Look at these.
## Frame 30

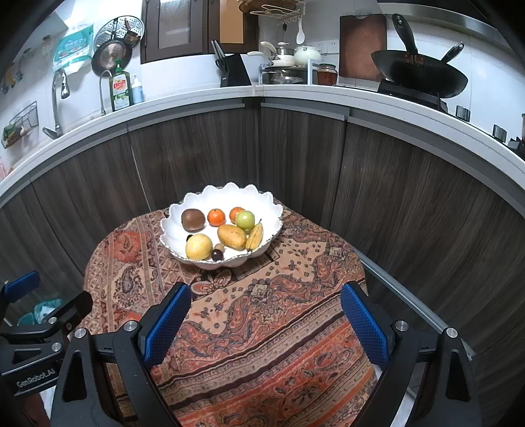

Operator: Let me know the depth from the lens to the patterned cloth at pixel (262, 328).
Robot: 308 mm
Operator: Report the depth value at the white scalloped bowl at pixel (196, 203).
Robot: 533 mm
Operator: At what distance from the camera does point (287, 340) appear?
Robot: 288 mm
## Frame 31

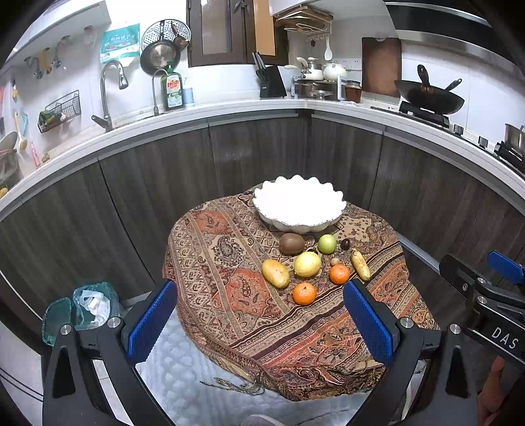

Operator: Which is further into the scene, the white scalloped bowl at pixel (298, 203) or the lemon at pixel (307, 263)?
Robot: the white scalloped bowl
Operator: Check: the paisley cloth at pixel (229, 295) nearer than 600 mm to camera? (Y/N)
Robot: Y
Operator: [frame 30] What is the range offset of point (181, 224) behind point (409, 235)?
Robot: 132 mm
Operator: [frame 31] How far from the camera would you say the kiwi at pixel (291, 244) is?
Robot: 480 mm
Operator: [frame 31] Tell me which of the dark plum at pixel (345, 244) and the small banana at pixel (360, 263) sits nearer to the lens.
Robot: the small banana
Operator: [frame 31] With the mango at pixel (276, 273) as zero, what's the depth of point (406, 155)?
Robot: 68 mm
